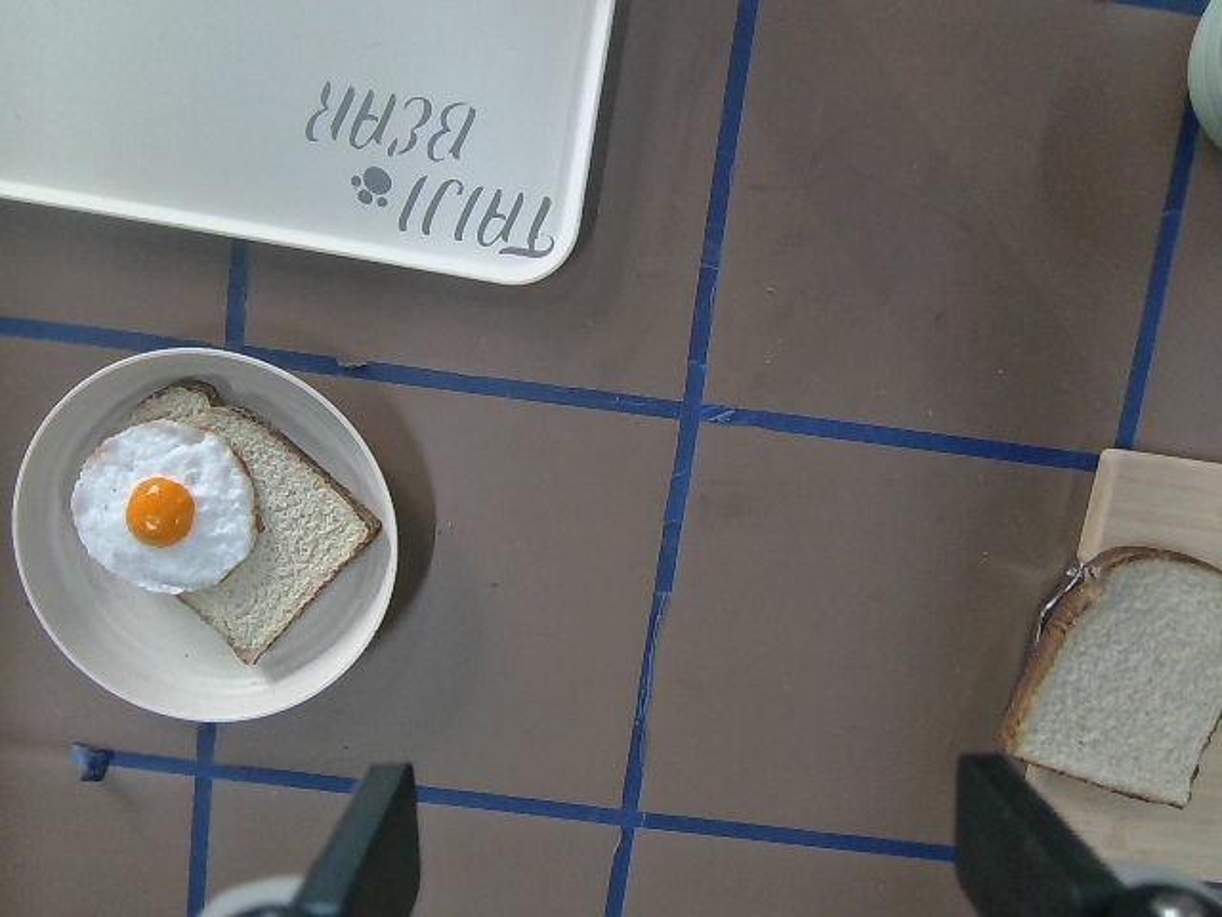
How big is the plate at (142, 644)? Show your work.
True size ~ 19.8 cm
Edges: (65, 396), (342, 673)
Size in pixels = sqrt((342 - 65)**2 + (673 - 396)**2) = 392 px
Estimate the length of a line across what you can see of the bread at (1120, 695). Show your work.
True size ~ 13.3 cm
Edges: (1088, 781), (1174, 552)
Size in pixels = sqrt((1174 - 1088)**2 + (781 - 552)**2) = 245 px
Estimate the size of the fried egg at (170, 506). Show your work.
True size ~ 9.5 cm
Edges: (87, 548), (246, 468)
Size in pixels = sqrt((246 - 87)**2 + (548 - 468)**2) = 178 px
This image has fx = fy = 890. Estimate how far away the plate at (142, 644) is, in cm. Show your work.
Distance = focal length * true size / size in pixels = 890 * 19.8 / 392 = 45.0 cm
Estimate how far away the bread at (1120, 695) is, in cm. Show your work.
Distance = focal length * true size / size in pixels = 890 * 13.3 / 245 = 48.3 cm
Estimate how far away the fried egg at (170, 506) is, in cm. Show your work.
Distance = focal length * true size / size in pixels = 890 * 9.5 / 178 = 47.5 cm
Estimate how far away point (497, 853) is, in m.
0.514
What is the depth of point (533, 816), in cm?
51.1
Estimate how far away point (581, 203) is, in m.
0.449
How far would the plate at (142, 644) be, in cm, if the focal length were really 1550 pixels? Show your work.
Distance = focal length * true size / size in pixels = 1550 * 19.8 / 392 = 78.3 cm
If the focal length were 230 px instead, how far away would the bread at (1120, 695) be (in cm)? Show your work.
Distance = focal length * true size / size in pixels = 230 * 13.3 / 245 = 12.5 cm
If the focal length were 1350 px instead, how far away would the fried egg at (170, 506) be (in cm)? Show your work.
Distance = focal length * true size / size in pixels = 1350 * 9.5 / 178 = 72.1 cm
